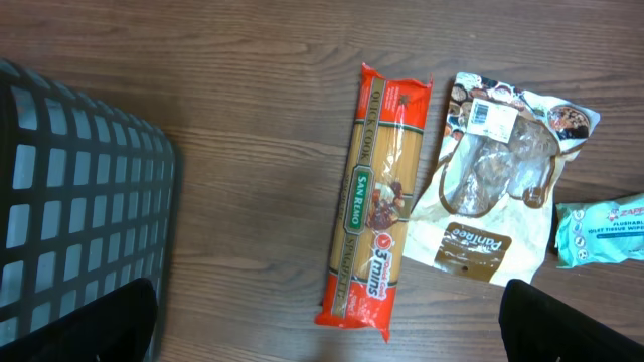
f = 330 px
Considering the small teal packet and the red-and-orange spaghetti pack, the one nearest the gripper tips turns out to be the red-and-orange spaghetti pack.
